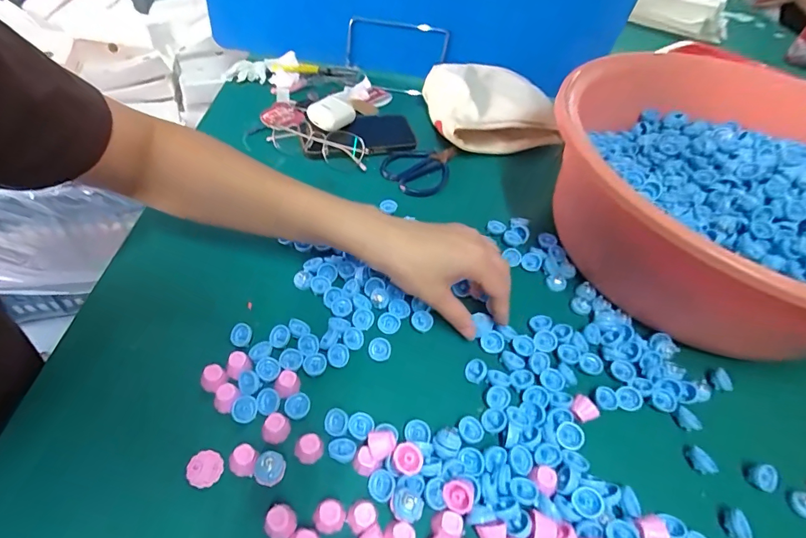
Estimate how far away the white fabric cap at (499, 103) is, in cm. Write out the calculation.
Edge pixels: (426, 107), (553, 110)
True span ≈ 17.0 cm
Span in pixels = sqrt((553 - 426)^2 + (110 - 107)^2) = 127 px
Focal length ≈ 410 px
Distance from the camera = focal length * true span / span in pixels = 410 * 17.0 / 127 = 54.9 cm
